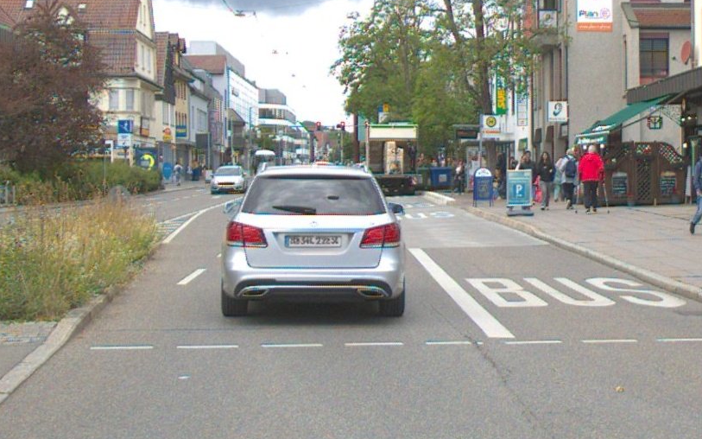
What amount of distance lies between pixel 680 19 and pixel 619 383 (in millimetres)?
49558

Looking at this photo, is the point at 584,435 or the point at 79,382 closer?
the point at 584,435

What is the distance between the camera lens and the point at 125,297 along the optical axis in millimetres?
16179

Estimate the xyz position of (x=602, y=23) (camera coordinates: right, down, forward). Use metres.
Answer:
(10.63, -7.89, 58.12)

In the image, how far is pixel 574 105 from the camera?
2294 inches

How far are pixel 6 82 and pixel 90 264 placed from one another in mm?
49440

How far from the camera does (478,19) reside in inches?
2245

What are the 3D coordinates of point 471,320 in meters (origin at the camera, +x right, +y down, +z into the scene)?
(1.19, 0.94, 13.73)

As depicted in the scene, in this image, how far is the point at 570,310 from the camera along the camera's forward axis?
14.6m

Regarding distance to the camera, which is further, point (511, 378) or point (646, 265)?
point (646, 265)

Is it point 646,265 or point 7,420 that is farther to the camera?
point 646,265

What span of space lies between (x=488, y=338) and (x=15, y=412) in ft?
15.6

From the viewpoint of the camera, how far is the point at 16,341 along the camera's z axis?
11700 millimetres

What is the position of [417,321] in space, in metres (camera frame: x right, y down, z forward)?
(0.66, 0.95, 13.68)

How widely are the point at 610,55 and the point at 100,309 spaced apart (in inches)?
1845

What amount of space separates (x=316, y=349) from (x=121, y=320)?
288 cm

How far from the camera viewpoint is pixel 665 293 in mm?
16511

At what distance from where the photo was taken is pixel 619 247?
2304 cm

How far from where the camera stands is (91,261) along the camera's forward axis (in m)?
14.5

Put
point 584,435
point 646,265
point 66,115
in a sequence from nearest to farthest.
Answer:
point 584,435, point 646,265, point 66,115

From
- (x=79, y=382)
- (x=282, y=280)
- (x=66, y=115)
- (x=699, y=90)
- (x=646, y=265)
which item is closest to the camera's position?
(x=79, y=382)

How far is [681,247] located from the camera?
889 inches

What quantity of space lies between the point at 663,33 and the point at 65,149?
27.4 m
